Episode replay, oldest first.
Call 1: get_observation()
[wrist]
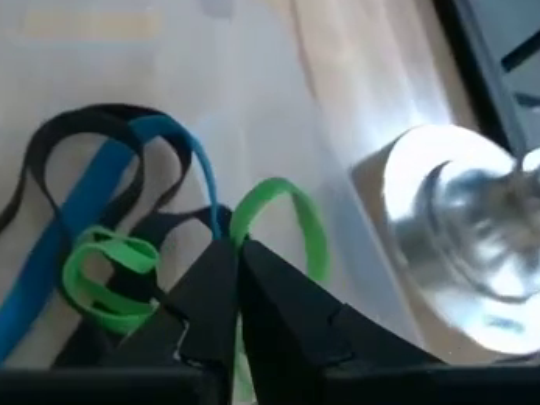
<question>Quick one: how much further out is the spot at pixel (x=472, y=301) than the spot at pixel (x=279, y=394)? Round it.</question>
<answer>17 cm.</answer>
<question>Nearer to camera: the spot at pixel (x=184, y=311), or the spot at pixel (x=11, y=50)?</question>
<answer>The spot at pixel (x=184, y=311).</answer>
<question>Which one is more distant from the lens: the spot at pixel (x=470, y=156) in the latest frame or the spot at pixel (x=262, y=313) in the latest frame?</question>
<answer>The spot at pixel (x=470, y=156) in the latest frame.</answer>
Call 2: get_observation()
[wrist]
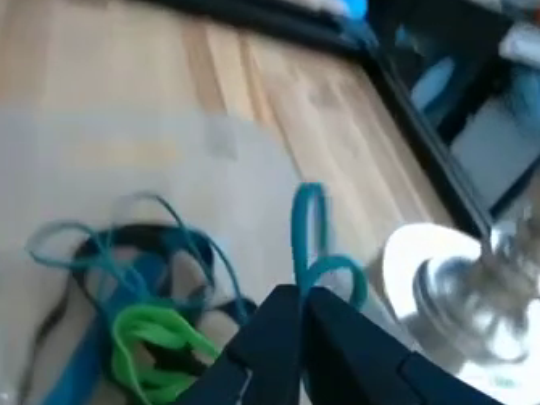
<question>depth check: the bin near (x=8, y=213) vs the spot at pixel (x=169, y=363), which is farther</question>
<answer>The bin near (x=8, y=213).</answer>
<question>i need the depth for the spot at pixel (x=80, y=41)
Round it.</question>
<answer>41 cm.</answer>
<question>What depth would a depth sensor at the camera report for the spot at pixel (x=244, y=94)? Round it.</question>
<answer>45 cm.</answer>
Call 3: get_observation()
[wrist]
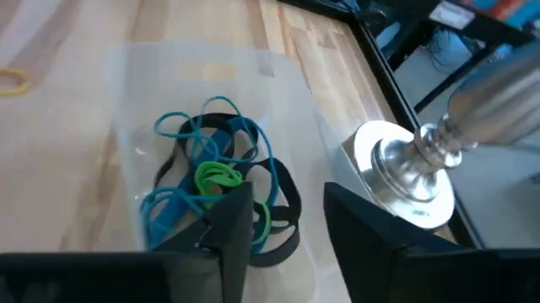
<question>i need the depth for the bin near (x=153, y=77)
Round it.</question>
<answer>27 cm.</answer>
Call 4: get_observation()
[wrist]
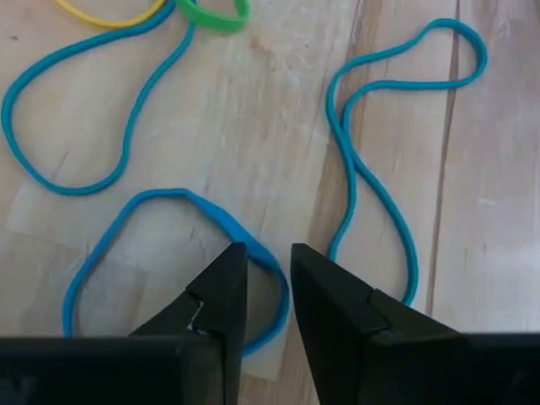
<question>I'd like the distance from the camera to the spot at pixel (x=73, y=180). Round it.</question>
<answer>10 cm.</answer>
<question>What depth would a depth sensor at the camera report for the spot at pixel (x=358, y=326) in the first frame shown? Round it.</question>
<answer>7 cm.</answer>
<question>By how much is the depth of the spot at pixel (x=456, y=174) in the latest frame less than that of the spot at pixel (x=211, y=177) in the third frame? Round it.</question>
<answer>6 cm.</answer>
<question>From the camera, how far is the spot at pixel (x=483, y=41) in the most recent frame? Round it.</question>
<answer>16 cm.</answer>
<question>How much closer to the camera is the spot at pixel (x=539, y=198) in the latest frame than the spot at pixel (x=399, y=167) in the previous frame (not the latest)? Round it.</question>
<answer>12 cm.</answer>
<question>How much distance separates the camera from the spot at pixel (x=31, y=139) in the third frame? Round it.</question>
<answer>20 cm.</answer>
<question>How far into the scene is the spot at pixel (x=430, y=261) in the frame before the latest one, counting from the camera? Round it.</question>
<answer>5 cm.</answer>
